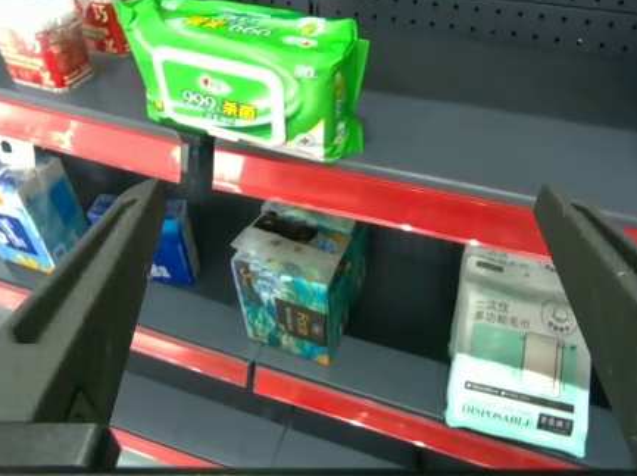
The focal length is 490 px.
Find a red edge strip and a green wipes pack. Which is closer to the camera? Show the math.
Red edge strip: pixel (467, 445), depth ≈ 64.0 cm
Green wipes pack: pixel (250, 69), depth ≈ 36.2 cm
Depths: 36.2 < 64.0
Closer to the camera: green wipes pack
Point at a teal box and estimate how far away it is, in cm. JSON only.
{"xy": [21, 202], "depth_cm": 72.5}
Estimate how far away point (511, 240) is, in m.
0.383
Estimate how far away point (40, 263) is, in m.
0.825
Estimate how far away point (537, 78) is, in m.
0.526
